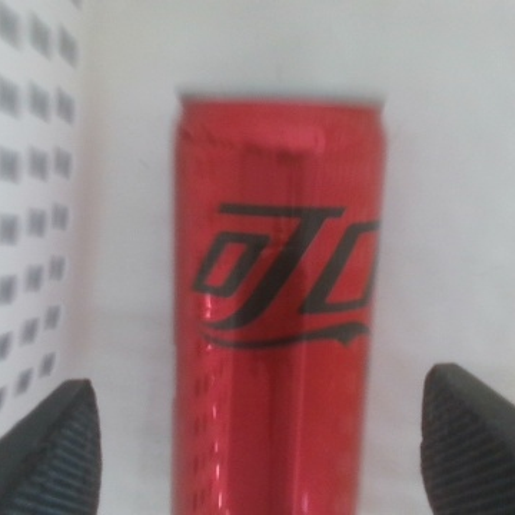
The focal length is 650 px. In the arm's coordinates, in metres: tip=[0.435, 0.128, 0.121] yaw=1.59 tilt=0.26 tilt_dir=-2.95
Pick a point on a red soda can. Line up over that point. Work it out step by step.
Red soda can: at (278, 299)
Spot straight below the gripper: (268, 359)
Error right in the picture ≈ 0.003 m
Error up in the picture ≈ 0.016 m
Picture right, in the arm's axes = (cos(yaw), sin(yaw)) = (cos(1.59), sin(1.59)) = (-0.019, 1.000)
Picture up, in the arm's axes = (-sin(yaw), cos(yaw)) = (-1.000, -0.019)
Move = error right × picture right + error up × picture up = 0.003 × (-0.019, 1.000) + 0.016 × (-1.000, -0.019) = (-0.016, 0.003) m
Target = tip + move = (0.435, 0.128) + (-0.016, 0.003) = (0.419, 0.131) m
Distance to move = √((-0.016)² + 0.003²) = 0.016 m
Lined up to begin with (within 0.02 m)? 0.016 < 0.02, so yes
